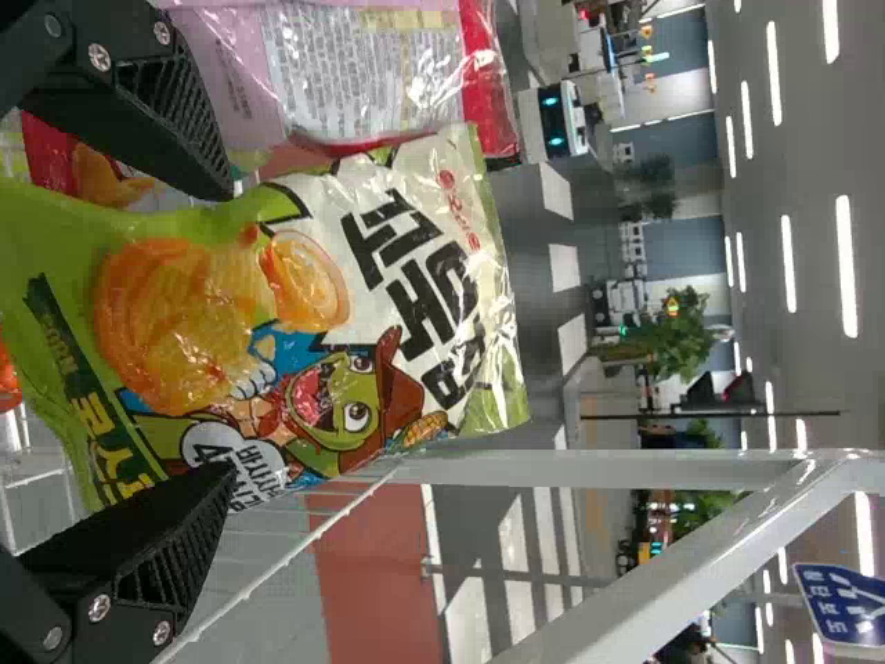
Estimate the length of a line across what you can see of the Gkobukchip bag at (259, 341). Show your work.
Real size ~ 13.0 cm
Opposite edges: (243, 195), (276, 494)
Apparent size = sqrt((276 - 243)**2 + (494 - 195)**2) = 301 px
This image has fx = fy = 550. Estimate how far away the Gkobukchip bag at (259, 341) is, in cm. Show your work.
Depth = focal length * real size / apparent size = 550 * 13.0 / 301 = 23.8 cm
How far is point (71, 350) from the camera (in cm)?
20.5
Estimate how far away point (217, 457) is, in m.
0.219
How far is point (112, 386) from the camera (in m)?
0.206
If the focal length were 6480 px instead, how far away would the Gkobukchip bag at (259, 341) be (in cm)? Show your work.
Depth = focal length * real size / apparent size = 6480 * 13.0 / 301 = 279.9 cm
